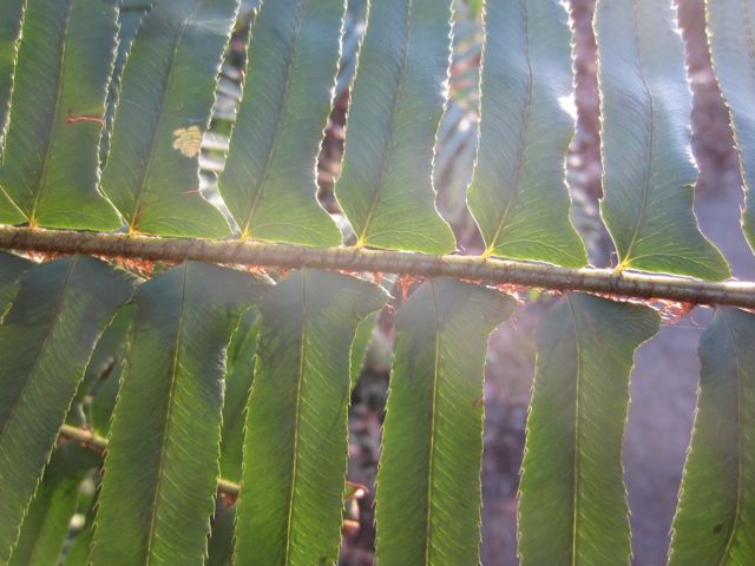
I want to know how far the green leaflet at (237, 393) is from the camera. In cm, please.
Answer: About 15.4 centimeters
